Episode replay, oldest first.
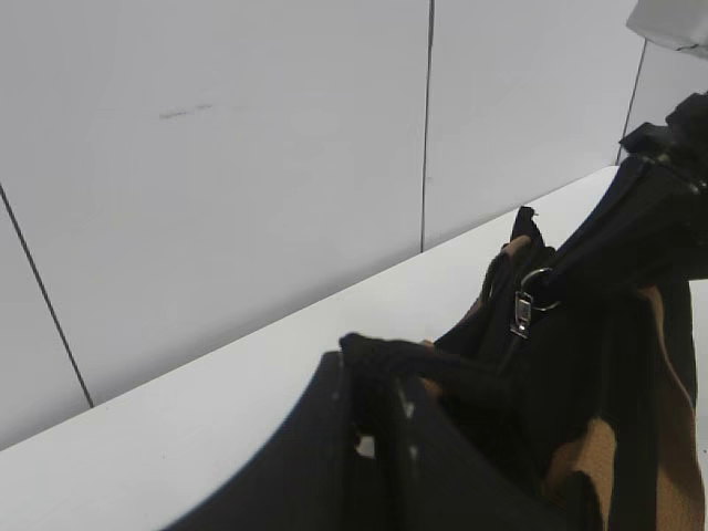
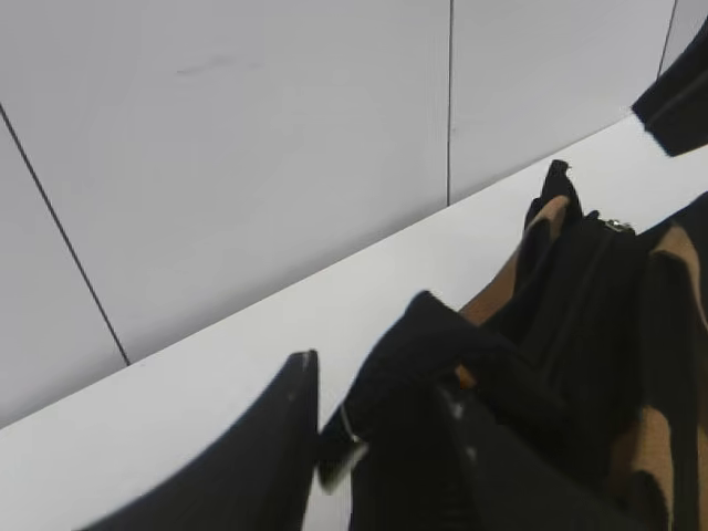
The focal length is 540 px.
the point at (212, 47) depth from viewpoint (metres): 0.368
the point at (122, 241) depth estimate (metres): 0.394
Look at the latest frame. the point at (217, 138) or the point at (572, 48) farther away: point at (572, 48)
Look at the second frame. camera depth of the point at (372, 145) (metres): 0.492
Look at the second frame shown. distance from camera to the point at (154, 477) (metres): 0.346
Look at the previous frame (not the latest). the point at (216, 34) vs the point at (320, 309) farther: point at (320, 309)
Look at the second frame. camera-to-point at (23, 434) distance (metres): 0.382
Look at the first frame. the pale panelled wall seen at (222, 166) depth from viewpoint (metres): 0.419
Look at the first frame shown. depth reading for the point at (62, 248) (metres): 0.375
